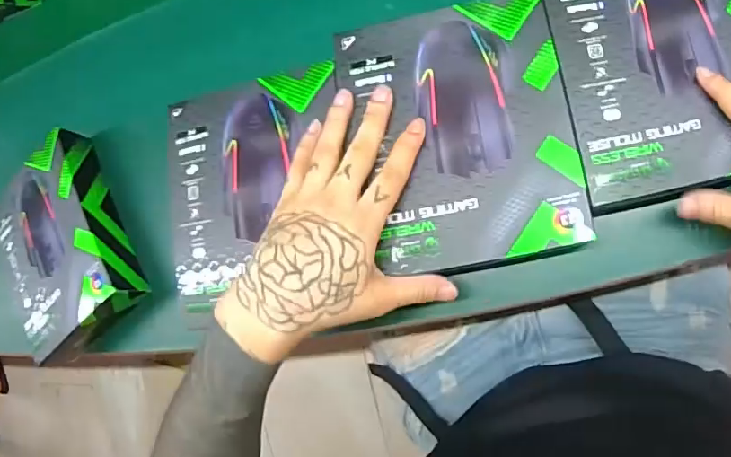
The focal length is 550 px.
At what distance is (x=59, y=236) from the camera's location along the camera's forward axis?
471 mm

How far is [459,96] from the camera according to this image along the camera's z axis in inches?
14.36

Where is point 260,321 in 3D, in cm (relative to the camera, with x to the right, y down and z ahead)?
(-6.5, 5.6, 32.6)

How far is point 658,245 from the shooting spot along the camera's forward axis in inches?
14.38

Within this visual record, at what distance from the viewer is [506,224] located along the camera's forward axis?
1.146ft

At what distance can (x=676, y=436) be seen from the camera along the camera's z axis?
365 mm

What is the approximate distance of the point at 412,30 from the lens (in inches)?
14.91

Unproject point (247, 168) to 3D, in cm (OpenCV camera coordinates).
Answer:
(-9.0, -4.2, 40.8)

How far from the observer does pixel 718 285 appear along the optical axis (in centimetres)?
51.8

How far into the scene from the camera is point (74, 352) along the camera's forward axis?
51.7cm

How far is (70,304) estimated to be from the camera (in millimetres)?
462
